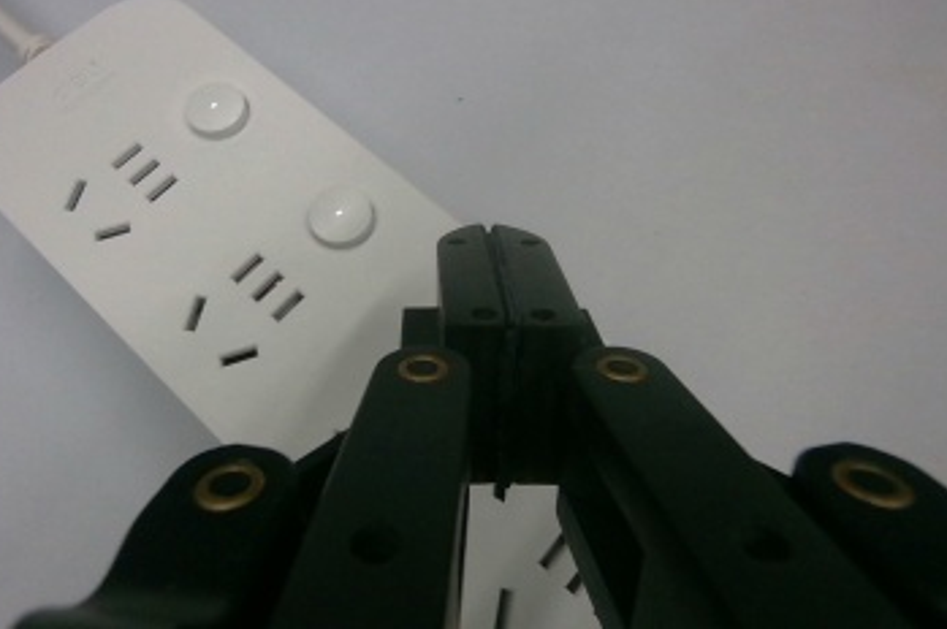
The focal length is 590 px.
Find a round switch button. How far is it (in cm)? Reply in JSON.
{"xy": [213, 107], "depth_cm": 13.8}
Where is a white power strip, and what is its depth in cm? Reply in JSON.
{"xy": [229, 229], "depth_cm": 13.0}
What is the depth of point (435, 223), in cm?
13.1
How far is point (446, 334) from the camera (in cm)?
8.5
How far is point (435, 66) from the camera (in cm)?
18.6
